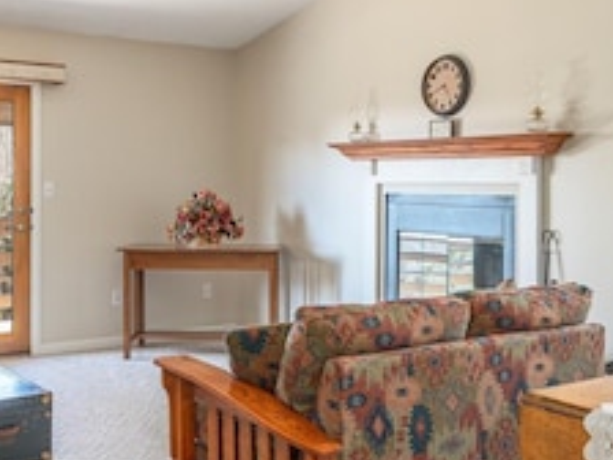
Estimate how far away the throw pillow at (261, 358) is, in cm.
277.9
